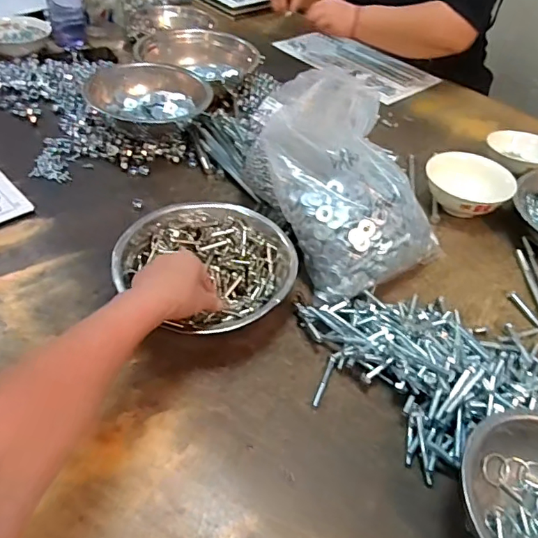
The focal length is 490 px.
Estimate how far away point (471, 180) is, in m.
0.773
